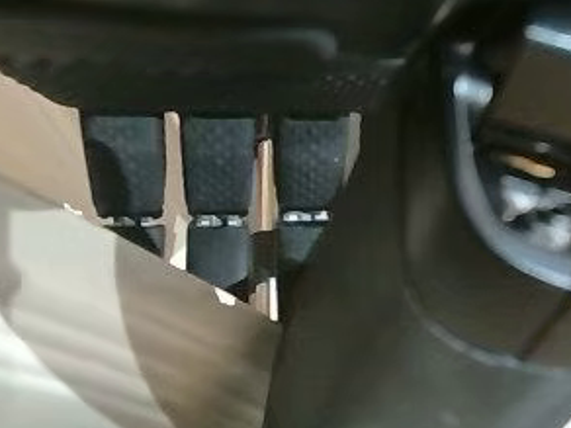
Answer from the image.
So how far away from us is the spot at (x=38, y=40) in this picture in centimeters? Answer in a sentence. The spot at (x=38, y=40) is at a depth of 6.6cm.
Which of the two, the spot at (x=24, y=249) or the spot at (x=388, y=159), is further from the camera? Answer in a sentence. Of the pair the spot at (x=24, y=249) and the spot at (x=388, y=159), the one farther out is the spot at (x=24, y=249).
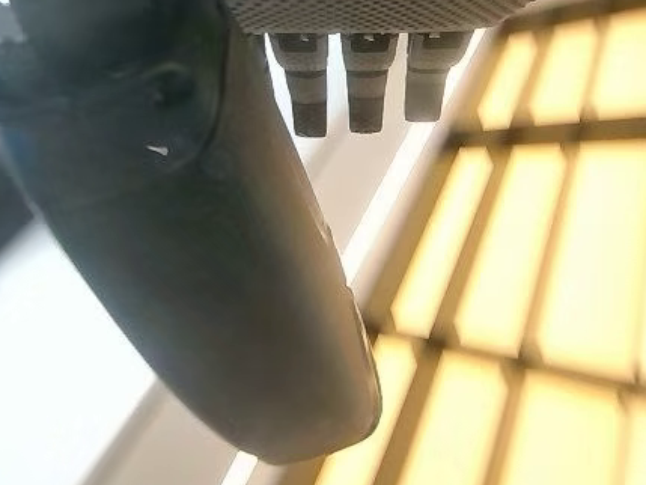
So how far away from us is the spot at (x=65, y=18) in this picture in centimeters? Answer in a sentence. The spot at (x=65, y=18) is at a depth of 4.6cm.
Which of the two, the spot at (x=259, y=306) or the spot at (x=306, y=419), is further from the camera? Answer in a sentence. Of the pair the spot at (x=259, y=306) and the spot at (x=306, y=419), the one farther out is the spot at (x=306, y=419).
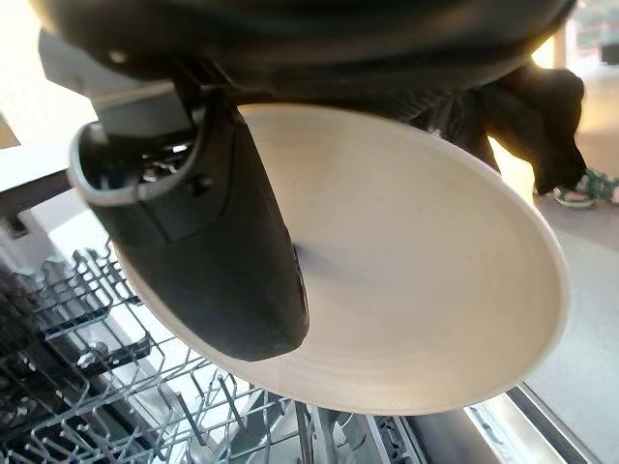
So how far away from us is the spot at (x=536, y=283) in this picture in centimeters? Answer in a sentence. The spot at (x=536, y=283) is at a depth of 10.8cm.
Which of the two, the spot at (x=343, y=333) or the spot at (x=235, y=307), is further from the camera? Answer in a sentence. Of the pair the spot at (x=343, y=333) and the spot at (x=235, y=307), the one farther out is the spot at (x=343, y=333).
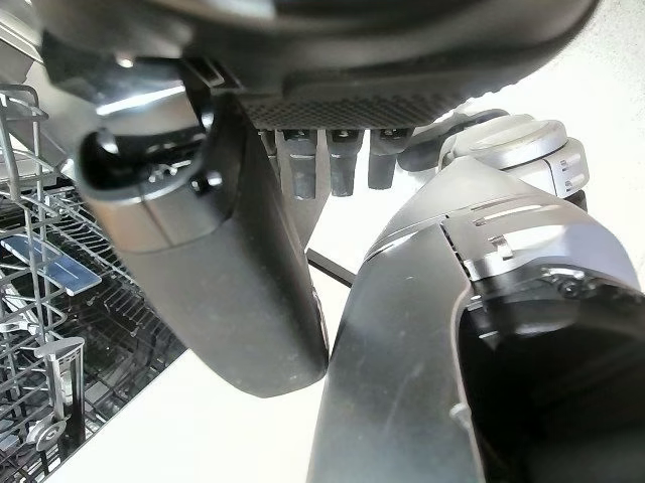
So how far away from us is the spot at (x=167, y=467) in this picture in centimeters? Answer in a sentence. The spot at (x=167, y=467) is at a depth of 34.3cm.
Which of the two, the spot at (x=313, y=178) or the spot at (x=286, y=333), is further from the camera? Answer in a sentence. Of the pair the spot at (x=313, y=178) and the spot at (x=286, y=333), the one farther out is the spot at (x=313, y=178).
